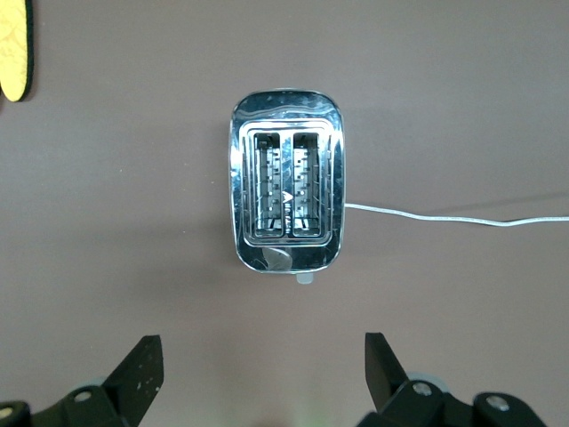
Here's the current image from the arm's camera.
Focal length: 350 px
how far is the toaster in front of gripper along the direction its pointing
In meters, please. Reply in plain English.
The approach-axis offset between the TCP and the toaster is 0.308 metres.

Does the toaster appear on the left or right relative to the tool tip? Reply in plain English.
To grasp the toaster, the jaws have to slide right.

